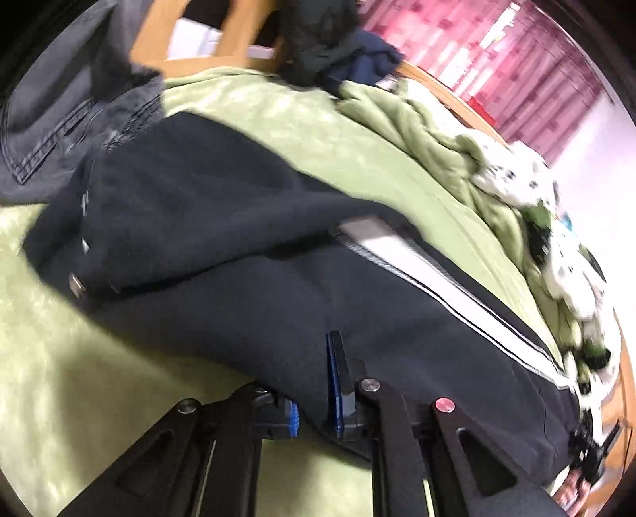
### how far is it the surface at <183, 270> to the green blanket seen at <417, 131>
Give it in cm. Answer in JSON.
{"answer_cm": 63.9}

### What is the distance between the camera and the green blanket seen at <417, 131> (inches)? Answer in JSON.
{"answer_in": 20.2}

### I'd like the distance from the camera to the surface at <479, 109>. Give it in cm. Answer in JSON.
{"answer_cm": 132.0}

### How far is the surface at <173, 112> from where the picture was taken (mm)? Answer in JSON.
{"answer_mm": 245}

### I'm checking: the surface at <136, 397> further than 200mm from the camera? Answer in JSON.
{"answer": false}

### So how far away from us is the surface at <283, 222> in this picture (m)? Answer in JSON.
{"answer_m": 0.142}

